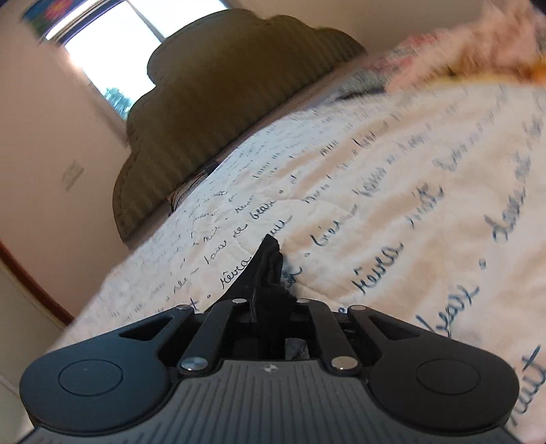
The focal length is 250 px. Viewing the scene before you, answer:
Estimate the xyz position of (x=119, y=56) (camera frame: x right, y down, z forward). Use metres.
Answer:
(-0.923, -1.055, 1.079)

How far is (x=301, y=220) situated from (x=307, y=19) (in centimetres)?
191.8

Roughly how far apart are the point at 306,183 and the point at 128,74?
1514 millimetres

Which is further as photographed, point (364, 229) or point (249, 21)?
point (249, 21)

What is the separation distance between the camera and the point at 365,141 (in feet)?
0.90

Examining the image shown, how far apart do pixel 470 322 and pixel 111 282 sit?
758mm

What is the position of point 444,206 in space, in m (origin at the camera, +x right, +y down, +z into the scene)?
(0.118, -0.016, 0.143)

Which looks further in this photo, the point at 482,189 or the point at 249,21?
the point at 249,21

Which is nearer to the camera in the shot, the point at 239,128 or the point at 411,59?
the point at 411,59

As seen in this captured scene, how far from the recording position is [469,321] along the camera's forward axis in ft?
0.30

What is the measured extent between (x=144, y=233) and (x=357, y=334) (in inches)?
58.55

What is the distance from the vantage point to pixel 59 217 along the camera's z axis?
1.14m

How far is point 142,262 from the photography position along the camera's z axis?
1.713 feet

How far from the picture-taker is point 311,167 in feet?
1.01

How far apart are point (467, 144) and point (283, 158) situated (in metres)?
0.29

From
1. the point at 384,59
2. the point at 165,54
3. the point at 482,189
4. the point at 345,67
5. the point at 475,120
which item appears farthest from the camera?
the point at 345,67

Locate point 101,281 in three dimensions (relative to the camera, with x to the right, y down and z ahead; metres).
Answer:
(-1.074, 0.329, 1.331)

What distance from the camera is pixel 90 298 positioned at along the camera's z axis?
52.00 inches

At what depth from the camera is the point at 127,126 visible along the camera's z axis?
115.4 centimetres

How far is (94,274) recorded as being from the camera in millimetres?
1301

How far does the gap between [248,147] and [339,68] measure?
1.41 metres

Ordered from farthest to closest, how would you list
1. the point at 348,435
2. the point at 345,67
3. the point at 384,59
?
1. the point at 345,67
2. the point at 384,59
3. the point at 348,435

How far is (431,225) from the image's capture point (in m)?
0.14
